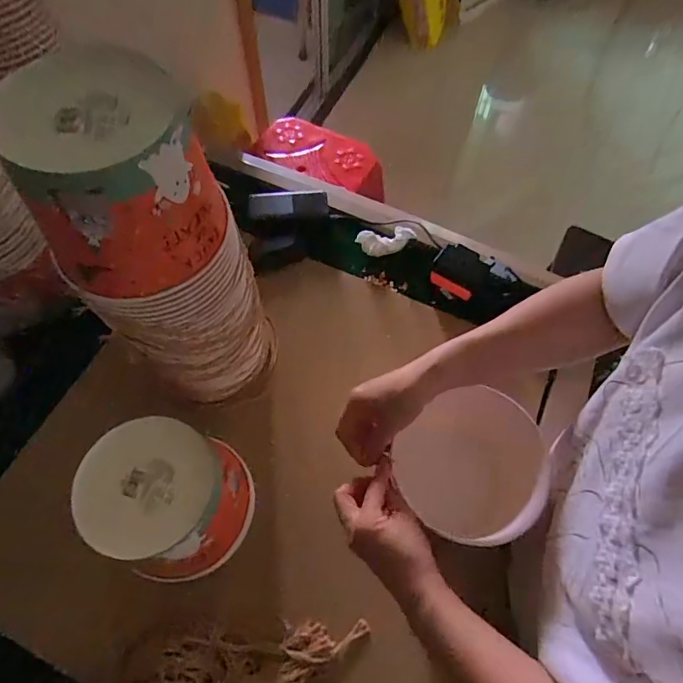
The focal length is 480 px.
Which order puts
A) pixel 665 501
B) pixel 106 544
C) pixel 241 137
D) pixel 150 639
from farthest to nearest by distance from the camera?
pixel 241 137, pixel 150 639, pixel 106 544, pixel 665 501

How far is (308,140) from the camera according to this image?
1.075m

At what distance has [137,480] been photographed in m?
0.460

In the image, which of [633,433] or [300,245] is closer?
[633,433]

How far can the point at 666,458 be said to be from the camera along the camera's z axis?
0.299 metres

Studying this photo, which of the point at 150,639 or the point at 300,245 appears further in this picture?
the point at 300,245

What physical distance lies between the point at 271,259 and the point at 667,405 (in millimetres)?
553

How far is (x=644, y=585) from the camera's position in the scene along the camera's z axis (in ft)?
0.935

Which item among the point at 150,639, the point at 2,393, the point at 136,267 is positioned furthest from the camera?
the point at 2,393

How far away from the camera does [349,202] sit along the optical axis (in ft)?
2.584

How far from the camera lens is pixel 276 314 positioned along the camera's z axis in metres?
0.755

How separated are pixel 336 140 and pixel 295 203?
1.336 ft

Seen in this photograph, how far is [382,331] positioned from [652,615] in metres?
0.526

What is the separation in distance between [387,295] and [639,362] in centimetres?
42.4

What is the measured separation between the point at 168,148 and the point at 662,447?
386mm

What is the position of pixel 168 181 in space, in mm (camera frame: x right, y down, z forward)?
(-126, -118, 344)

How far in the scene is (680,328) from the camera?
1.064 feet

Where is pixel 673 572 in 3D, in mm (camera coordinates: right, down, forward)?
(186, 129, 271)

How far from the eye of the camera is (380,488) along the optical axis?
47.2 cm

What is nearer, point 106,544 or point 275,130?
point 106,544

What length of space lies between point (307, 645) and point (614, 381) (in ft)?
1.351

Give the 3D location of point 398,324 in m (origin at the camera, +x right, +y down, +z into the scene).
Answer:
(0.090, -0.028, 0.750)

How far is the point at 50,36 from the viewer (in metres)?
0.519
